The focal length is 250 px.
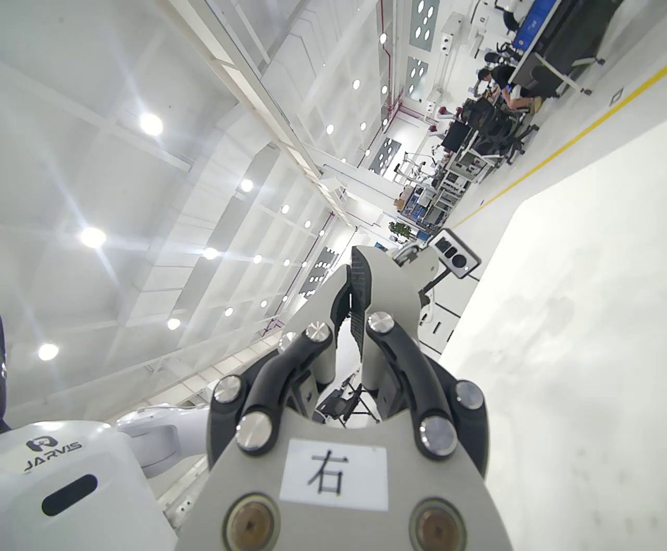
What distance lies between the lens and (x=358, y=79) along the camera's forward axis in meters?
6.082

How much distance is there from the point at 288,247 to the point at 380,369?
703.2 centimetres

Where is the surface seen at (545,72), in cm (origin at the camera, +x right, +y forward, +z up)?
(248.8, 270.2, 218.0)

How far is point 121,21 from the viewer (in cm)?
220.7

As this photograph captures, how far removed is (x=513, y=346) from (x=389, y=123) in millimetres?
8486

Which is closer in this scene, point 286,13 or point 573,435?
point 573,435

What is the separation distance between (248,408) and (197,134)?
440.6 centimetres

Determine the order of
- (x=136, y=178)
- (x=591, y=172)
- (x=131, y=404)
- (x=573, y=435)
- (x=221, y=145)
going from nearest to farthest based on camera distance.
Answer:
1. (x=573, y=435)
2. (x=591, y=172)
3. (x=136, y=178)
4. (x=221, y=145)
5. (x=131, y=404)

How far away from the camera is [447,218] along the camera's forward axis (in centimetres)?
607.9

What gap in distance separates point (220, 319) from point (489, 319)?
21.288ft

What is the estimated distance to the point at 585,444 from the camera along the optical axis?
0.190 metres

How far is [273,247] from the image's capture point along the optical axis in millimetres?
6475

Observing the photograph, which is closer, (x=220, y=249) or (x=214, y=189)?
(x=214, y=189)

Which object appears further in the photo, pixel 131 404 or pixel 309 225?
pixel 309 225

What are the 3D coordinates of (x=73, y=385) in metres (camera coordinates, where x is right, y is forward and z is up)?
(-4.161, 3.631, -2.023)

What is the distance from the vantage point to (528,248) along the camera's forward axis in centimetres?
46.6

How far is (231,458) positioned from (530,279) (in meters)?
0.500

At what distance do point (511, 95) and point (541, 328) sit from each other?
4957mm

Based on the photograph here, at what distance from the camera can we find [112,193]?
2939 millimetres

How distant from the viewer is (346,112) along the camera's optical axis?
21.272 ft

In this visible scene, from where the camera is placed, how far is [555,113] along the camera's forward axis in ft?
10.107

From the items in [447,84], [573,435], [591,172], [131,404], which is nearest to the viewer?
[573,435]

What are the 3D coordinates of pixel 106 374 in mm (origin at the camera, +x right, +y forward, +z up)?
(-4052, 4166, -2052)
